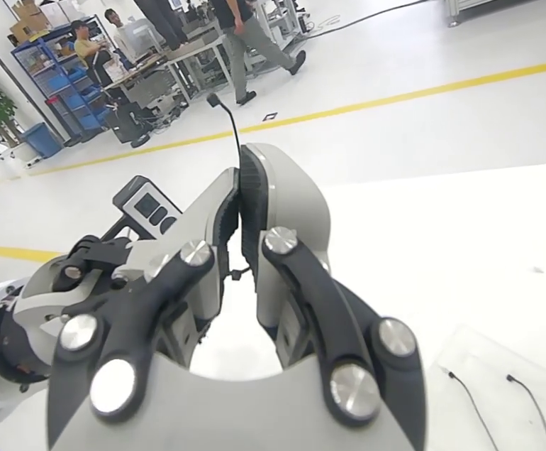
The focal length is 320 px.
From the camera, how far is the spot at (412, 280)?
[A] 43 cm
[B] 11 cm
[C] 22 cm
[A]
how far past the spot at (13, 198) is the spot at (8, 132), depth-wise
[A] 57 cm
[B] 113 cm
[A]
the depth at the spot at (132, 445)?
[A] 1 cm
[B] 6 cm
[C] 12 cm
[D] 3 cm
[B]
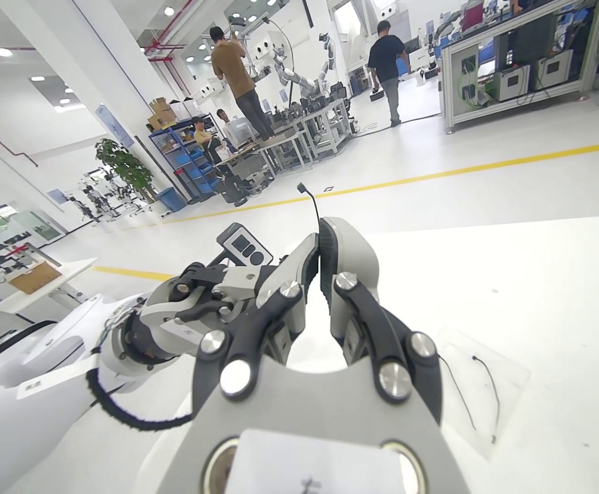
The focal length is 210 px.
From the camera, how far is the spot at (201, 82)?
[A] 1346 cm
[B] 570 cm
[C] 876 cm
[B]
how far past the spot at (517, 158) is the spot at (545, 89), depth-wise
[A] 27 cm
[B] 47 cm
[B]
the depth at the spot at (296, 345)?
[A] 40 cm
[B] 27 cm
[A]
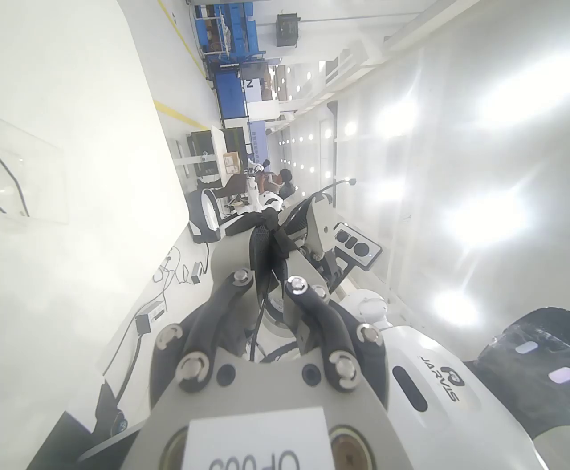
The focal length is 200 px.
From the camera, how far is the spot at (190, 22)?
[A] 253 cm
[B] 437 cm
[B]
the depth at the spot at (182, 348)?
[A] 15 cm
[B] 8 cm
[B]
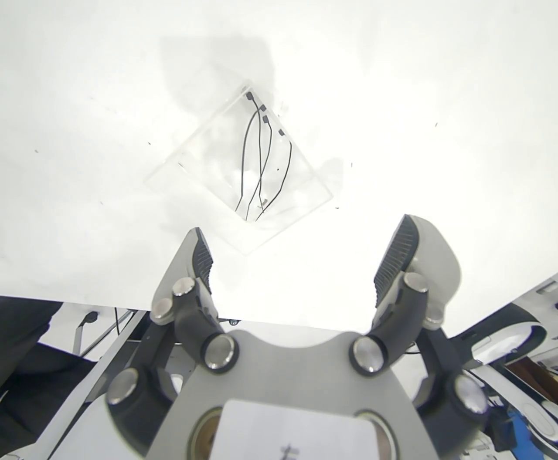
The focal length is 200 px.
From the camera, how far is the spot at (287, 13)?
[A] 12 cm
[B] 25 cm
[A]
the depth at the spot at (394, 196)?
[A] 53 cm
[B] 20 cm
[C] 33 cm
[B]
